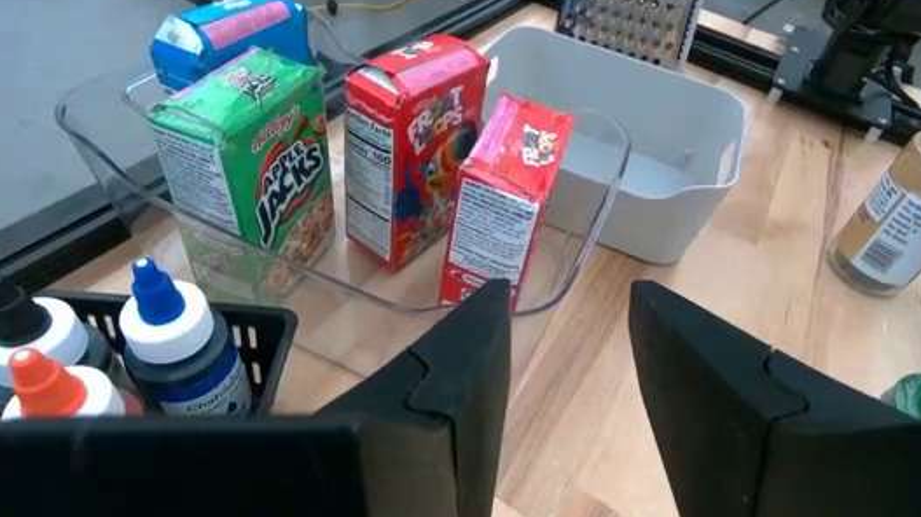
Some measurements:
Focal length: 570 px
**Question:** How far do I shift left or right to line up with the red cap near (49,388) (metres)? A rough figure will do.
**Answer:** 0.15 metres to the left.

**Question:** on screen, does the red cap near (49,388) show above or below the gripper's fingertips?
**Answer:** Below.

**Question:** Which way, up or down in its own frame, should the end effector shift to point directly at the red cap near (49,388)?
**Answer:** Down.

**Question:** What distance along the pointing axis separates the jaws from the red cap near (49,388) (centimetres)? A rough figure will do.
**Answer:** ~4 centimetres.

